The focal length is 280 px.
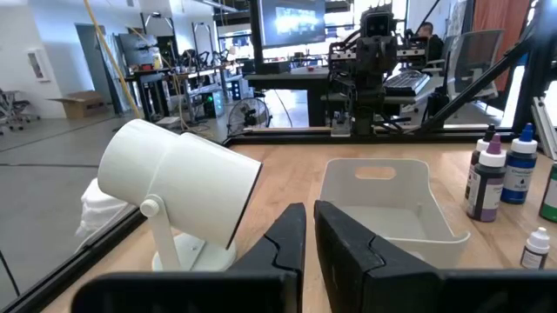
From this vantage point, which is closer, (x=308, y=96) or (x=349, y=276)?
(x=349, y=276)

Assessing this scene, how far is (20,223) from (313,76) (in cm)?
257.2

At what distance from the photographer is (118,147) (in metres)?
0.281

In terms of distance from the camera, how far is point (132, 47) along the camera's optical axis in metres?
4.025

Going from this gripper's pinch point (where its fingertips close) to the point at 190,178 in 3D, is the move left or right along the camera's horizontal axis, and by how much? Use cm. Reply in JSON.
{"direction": "left", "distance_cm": 10.0}

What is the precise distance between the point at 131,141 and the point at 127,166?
26 mm

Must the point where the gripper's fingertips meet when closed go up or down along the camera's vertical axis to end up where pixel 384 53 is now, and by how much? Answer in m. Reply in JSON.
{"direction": "up", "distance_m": 0.209}

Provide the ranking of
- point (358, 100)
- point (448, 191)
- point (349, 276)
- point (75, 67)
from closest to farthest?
point (349, 276) → point (448, 191) → point (358, 100) → point (75, 67)

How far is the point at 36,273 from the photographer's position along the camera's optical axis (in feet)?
5.399

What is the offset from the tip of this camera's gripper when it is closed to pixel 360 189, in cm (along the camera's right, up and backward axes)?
(11.3, -2.6, -32.3)

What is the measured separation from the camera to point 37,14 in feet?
15.609

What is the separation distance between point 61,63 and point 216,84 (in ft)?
10.047

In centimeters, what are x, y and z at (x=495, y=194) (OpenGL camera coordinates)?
(28.7, -4.6, -37.3)

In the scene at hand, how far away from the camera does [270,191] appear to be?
1.741ft

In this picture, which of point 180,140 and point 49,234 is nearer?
point 180,140

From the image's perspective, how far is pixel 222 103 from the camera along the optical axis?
15.131 feet

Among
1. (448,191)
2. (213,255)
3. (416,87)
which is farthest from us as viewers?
(416,87)

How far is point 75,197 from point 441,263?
307.8cm

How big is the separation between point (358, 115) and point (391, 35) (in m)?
0.227

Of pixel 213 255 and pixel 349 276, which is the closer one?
pixel 349 276

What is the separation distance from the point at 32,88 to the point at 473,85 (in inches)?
268.02

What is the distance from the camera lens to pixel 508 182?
0.416m

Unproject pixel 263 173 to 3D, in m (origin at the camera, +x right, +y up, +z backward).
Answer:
(-0.038, -0.030, -0.614)

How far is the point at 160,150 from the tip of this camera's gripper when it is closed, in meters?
0.222

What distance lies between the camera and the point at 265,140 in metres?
0.806

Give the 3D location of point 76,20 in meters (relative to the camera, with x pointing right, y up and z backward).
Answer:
(-3.738, 2.550, -5.101)

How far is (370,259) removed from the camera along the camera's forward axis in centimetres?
6.3
